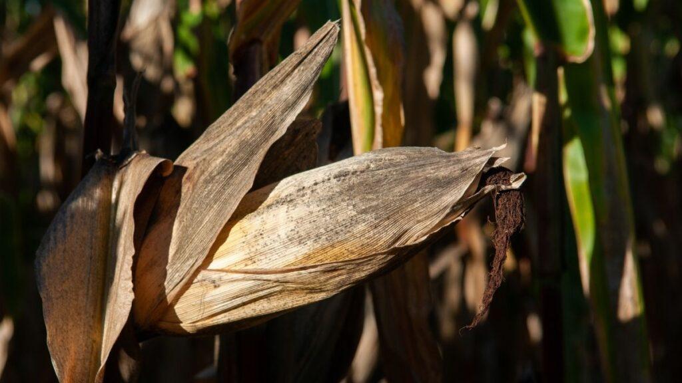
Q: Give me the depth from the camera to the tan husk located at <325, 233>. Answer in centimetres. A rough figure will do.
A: 60 cm
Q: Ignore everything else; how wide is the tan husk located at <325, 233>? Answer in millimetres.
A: 72 mm
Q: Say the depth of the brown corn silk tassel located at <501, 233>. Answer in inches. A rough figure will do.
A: 25 in
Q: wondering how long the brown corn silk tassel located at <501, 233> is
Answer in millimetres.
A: 97 mm
